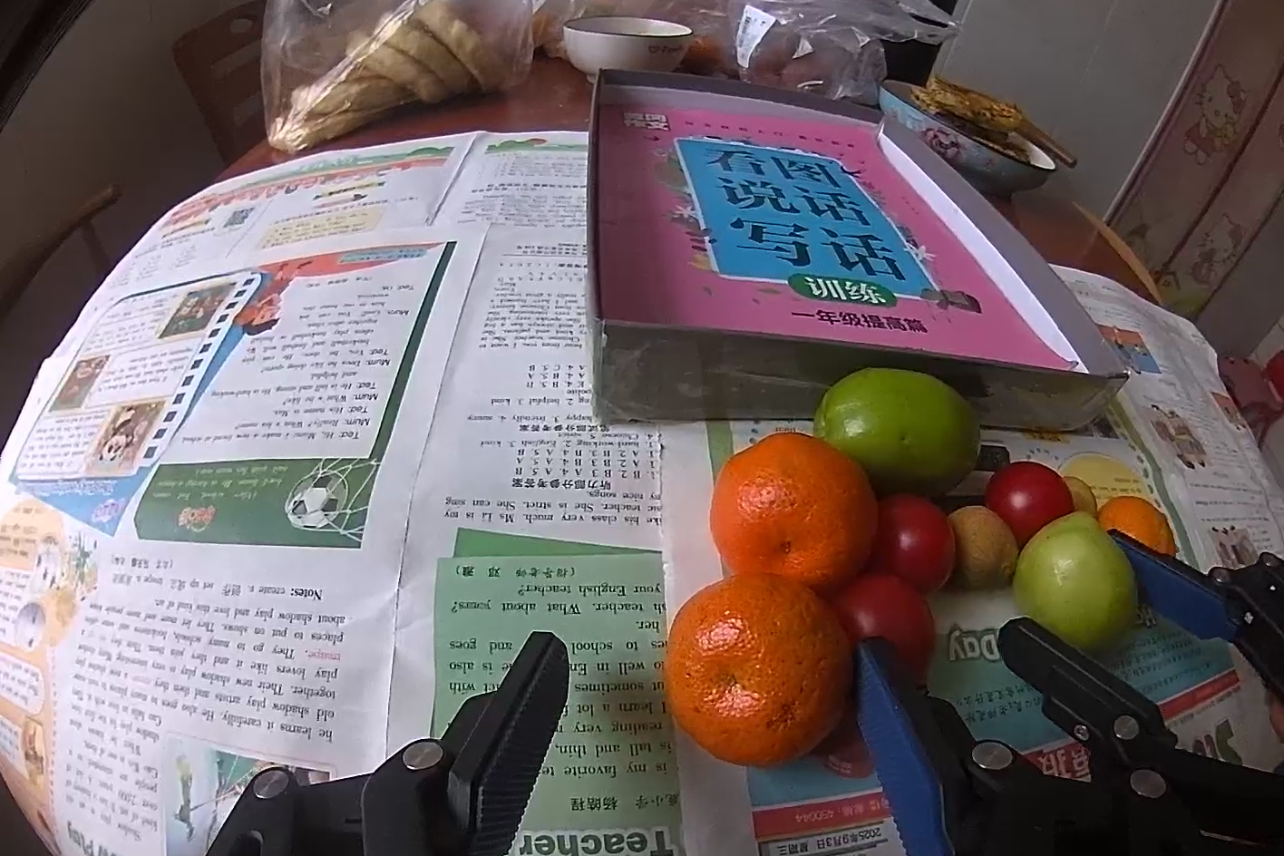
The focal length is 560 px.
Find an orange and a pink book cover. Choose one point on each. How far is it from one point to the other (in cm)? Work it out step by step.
Orange: at (758, 654), depth ≈ 10.5 cm
Pink book cover: at (733, 219), depth ≈ 24.6 cm
Difference in the image plane ≈ 16.4 cm
Depth difference = 24.6 - 10.5 = 14.1 cm
Total distance = √(difference in the image plane² + depth difference²) = √(16.4² + 14.1²) = 21.6 cm
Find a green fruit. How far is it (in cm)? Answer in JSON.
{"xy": [904, 424], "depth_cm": 14.8}
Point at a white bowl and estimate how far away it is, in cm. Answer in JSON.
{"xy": [627, 43], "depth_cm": 33.4}
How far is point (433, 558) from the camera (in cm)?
13.8
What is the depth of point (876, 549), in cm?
14.1
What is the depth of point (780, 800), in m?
0.12
